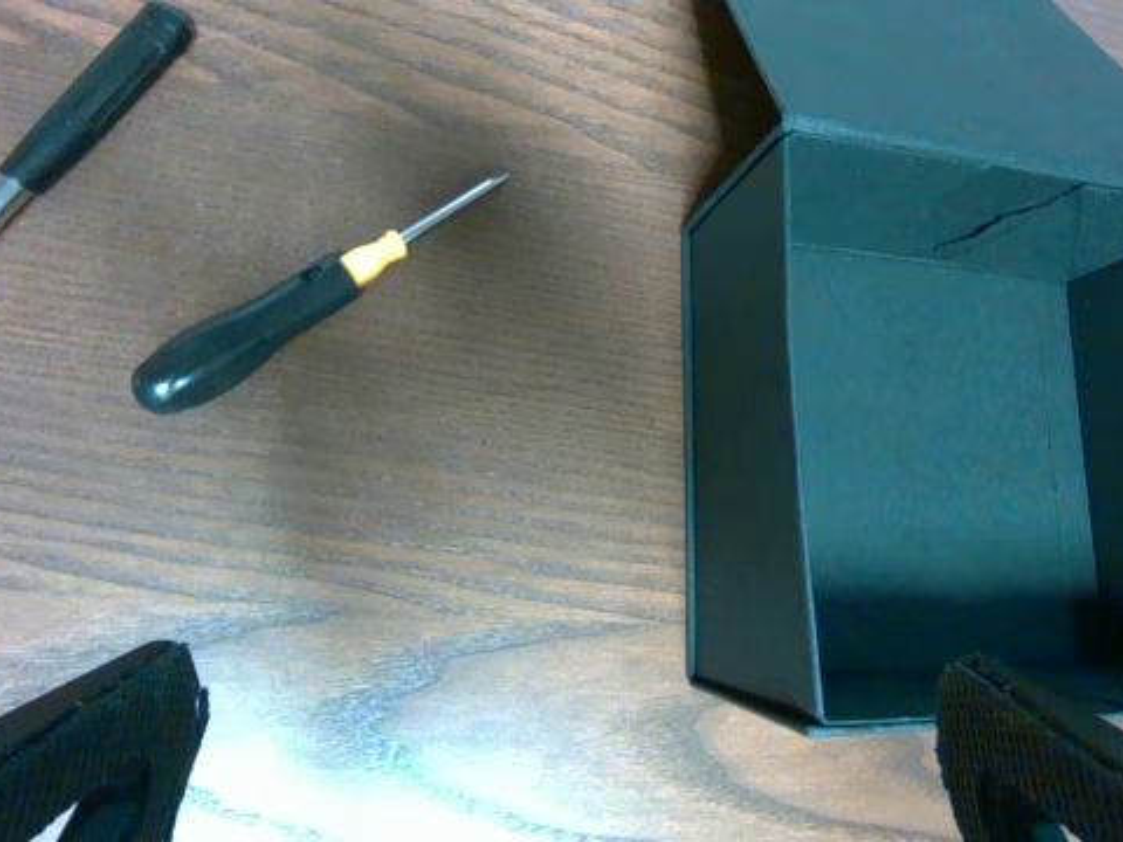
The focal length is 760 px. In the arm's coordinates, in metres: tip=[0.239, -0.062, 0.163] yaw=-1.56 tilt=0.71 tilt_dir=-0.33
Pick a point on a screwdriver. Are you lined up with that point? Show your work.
Screwdriver: at (202, 363)
Spot straight below the gripper: (426, 620)
Gap right in the image: about -0.076 m
Gap up in the image: about 0.080 m
Image right, in the arm's axes = (cos(yaw), sin(yaw)) = (cos(-1.56), sin(-1.56)) = (0.011, -1.000)
Image up, in the arm's axes = (-sin(yaw), cos(yaw)) = (1.000, 0.011)
Move = gap right * image right + gap up * image up = -0.076 * (0.011, -1.000) + 0.080 * (1.000, 0.011) = (0.079, 0.077) m
Target = tip + move = (0.239, -0.062) + (0.079, 0.077) = (0.318, 0.015) m
Distance to move = sqrt(0.079^2 + 0.077^2) = 0.110 m
Lined up (within 0.02 m)? 0.110 >= 0.02, so no
